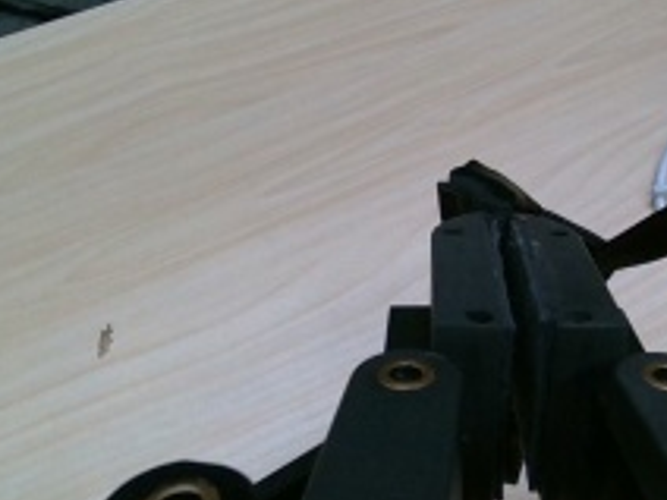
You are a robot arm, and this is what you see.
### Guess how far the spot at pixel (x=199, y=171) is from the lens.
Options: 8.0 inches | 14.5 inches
14.5 inches

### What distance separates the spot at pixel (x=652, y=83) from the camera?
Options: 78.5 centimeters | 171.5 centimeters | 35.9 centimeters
35.9 centimeters

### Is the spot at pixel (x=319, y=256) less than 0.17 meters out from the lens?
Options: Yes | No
No

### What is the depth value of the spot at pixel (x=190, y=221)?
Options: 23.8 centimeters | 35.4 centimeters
35.4 centimeters

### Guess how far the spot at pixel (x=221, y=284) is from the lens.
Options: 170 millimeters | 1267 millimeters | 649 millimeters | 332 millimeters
332 millimeters

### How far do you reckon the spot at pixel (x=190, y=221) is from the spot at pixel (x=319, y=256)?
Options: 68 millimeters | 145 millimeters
68 millimeters

